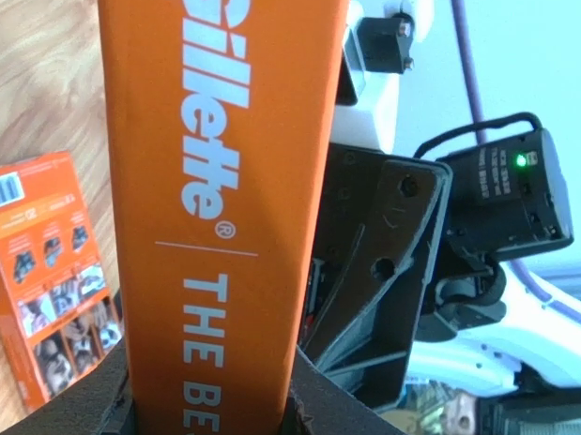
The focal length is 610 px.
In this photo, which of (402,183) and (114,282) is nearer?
(402,183)

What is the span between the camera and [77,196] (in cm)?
44.2

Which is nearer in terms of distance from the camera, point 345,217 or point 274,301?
point 274,301

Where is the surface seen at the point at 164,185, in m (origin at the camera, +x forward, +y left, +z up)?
(0.072, 0.015, 0.004)

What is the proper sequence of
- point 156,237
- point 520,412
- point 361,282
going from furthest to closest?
point 520,412 > point 361,282 > point 156,237

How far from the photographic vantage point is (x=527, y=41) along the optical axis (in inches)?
25.97

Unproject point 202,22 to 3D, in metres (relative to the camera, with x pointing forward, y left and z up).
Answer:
(0.063, 0.009, 0.020)

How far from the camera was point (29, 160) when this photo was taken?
0.400 m

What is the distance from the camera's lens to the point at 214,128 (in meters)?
0.069

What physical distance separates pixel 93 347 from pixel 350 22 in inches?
12.08

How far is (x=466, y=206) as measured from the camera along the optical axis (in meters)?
0.310

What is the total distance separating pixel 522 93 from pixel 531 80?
0.053ft

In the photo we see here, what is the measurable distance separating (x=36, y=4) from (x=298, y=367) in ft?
1.491

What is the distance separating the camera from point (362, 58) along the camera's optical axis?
0.846ft

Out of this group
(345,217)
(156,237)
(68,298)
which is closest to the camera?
(156,237)

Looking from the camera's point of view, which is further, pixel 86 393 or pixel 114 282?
pixel 114 282

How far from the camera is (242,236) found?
3.02 inches

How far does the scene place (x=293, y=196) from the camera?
75mm

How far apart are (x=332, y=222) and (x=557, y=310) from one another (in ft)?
0.928

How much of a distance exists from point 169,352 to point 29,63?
0.429 metres

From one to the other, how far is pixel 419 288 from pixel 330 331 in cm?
4.6

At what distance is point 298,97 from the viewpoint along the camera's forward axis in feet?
0.226

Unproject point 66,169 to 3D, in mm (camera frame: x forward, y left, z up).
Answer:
(434, 166, 36)
